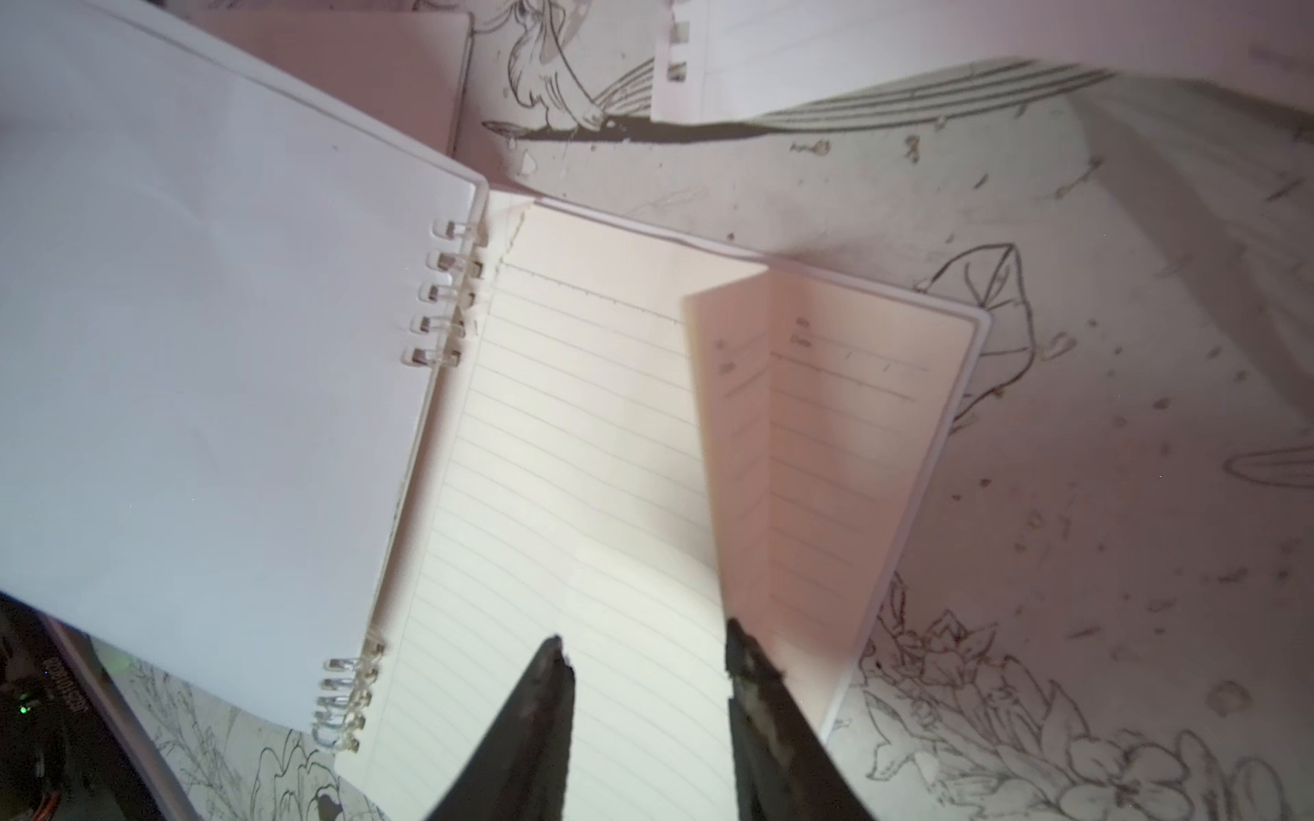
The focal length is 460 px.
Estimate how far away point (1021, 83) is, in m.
0.102
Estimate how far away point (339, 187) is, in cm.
11.7
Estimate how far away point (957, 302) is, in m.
0.107
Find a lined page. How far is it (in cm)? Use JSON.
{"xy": [572, 545], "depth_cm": 14.2}
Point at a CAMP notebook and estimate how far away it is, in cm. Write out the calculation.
Location: (404, 420)
Edges: (288, 725), (487, 186)
Apparent span = √((487 - 288)² + (725 - 186)²) = 575 px
Actual span ≈ 19.0 cm
Depth = focal length × actual span / apparent span = 460 × 19.0 / 575 = 15.2 cm
